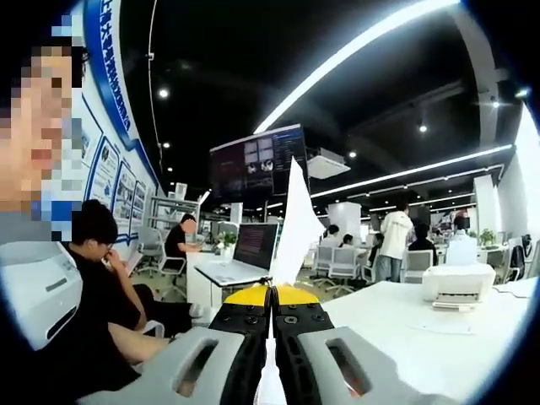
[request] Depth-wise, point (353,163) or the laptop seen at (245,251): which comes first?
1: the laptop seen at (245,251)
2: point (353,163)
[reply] 1
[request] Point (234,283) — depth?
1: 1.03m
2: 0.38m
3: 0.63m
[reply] 3
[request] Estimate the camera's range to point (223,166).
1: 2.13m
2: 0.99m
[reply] 2
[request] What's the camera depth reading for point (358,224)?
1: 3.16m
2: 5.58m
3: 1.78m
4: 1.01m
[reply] 2
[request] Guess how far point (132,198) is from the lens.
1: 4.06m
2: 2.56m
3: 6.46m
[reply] 2
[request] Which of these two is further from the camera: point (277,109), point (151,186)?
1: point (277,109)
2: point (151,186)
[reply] 2
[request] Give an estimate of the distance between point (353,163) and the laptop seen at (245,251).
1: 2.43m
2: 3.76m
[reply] 2
